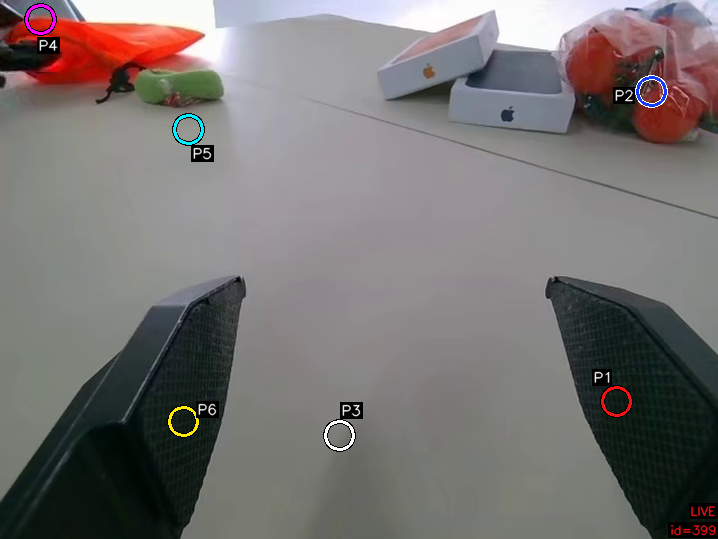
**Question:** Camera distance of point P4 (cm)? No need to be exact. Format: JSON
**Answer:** {"answer_cm": 43}

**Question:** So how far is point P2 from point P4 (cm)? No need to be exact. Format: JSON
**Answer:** {"answer_cm": 54}

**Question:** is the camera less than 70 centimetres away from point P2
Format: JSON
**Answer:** {"answer": true}

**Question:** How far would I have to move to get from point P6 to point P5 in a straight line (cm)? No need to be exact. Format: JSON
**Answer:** {"answer_cm": 33}

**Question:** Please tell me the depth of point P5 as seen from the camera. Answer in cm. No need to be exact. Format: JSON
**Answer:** {"answer_cm": 35}

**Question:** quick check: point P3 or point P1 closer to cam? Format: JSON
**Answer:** {"answer": "point P1"}

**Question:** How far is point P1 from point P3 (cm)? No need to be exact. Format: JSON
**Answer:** {"answer_cm": 8}

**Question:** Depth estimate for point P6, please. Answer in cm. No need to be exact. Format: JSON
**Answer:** {"answer_cm": 7}

